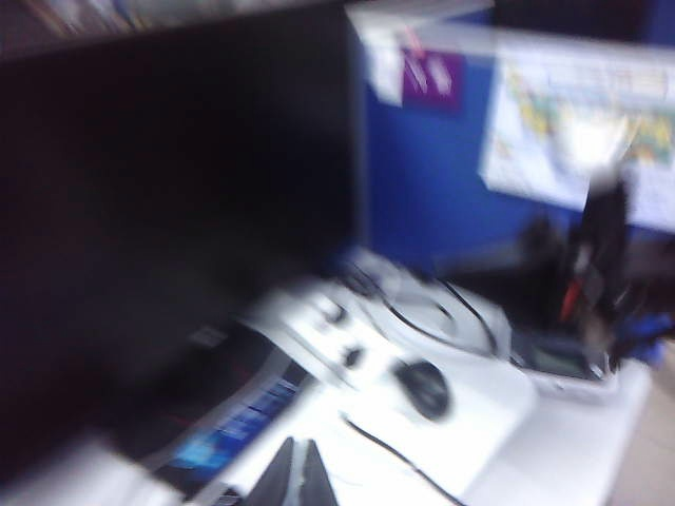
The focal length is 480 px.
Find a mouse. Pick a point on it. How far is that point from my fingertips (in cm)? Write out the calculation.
Where the fingertips would meet: at (299, 446), depth: about 9.5 cm
Mouse: at (423, 382), depth: about 68.0 cm
Forward = object depth - fingertip depth = 68.0 - 9.5 = 58.5 cm
Right of the fingertips: about 11.8 cm
Down from the fingertips: about 14.4 cm
Distance = sqrt(forward^2 + right^2 + down^2) = sqrt(58.5^2 + 11.8^2 + 14.4^2) = 61.4 cm
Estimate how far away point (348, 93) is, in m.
0.696
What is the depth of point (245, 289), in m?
0.624
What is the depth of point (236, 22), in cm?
50.3
